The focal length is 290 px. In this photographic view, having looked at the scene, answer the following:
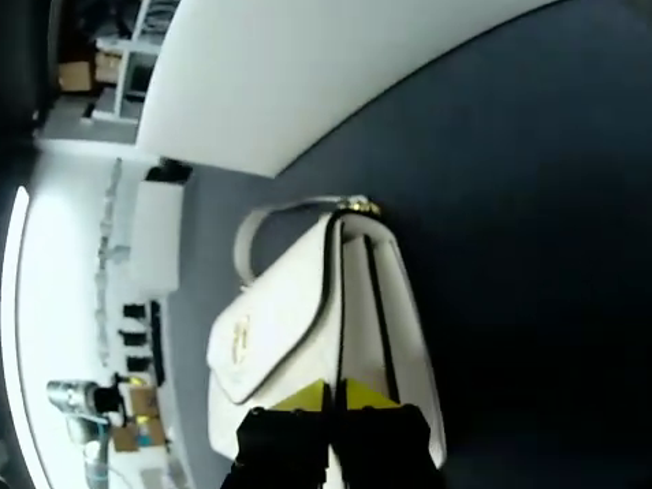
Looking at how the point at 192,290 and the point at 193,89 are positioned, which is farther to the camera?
the point at 192,290

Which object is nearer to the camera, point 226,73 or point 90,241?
point 226,73

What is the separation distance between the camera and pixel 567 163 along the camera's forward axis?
0.088m

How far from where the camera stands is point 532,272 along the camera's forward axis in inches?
3.92

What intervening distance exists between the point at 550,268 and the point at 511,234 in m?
0.024

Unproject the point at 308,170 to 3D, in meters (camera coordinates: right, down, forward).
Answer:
(-0.015, -0.064, 0.244)

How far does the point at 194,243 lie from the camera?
576 mm

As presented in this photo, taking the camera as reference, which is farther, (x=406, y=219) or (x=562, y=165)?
(x=406, y=219)

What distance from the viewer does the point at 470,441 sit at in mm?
104

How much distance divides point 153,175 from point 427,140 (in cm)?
202.6

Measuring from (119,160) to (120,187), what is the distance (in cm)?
74.7

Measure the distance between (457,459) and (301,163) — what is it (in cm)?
25.1

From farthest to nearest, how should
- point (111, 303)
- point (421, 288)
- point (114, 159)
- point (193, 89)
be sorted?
point (114, 159)
point (111, 303)
point (193, 89)
point (421, 288)

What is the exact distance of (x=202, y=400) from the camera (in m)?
0.482

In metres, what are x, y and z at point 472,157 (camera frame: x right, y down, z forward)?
(0.072, -0.045, 0.127)

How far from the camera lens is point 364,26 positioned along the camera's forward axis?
0.437 ft

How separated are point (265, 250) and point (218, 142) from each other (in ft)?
0.393

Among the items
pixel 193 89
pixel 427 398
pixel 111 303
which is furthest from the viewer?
pixel 111 303

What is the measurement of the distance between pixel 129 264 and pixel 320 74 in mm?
2384

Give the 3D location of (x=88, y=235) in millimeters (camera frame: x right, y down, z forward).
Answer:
(-2507, -160, 2302)

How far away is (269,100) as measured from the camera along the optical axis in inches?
7.45

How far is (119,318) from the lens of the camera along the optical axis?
2284 mm

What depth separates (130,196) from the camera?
2.690 meters
